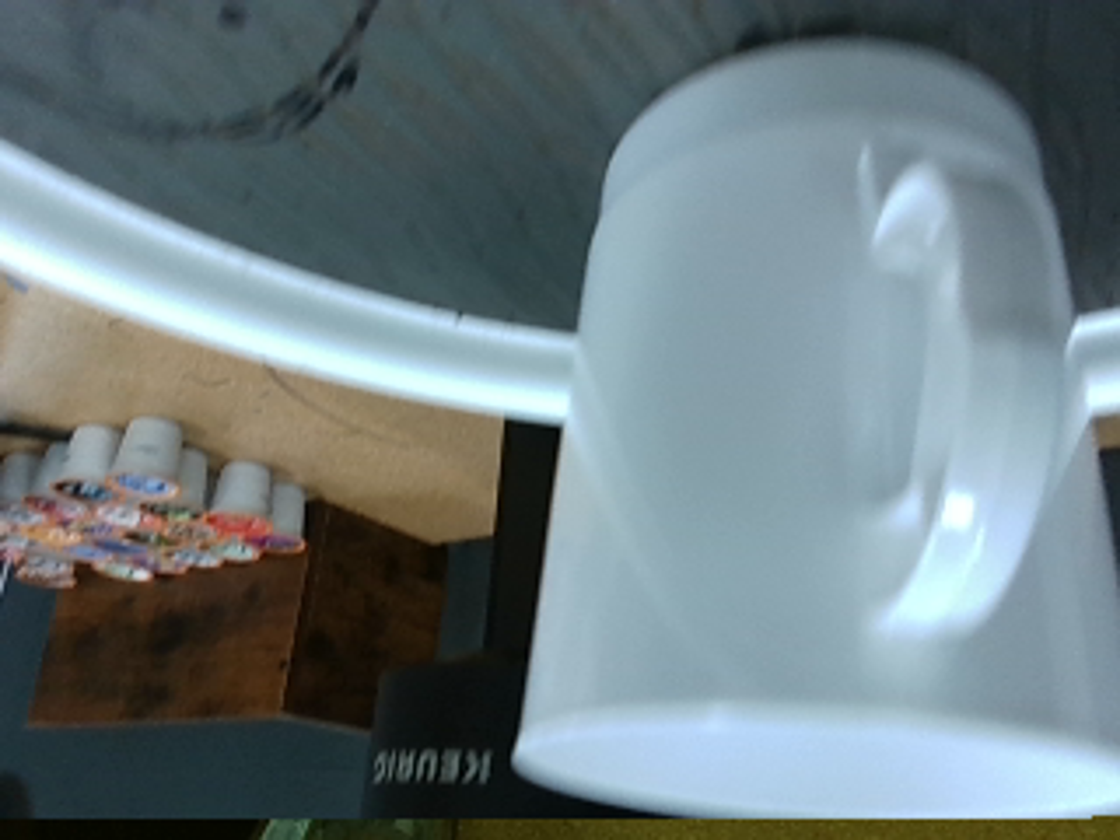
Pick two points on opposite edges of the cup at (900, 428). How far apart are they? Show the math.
Real span ≈ 6.1 cm
Edges: (565, 428), (1083, 428)
Apparent span = 1083 − 565 = 518 px
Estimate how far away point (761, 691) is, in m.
0.099
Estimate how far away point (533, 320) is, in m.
0.202
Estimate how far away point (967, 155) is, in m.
0.132
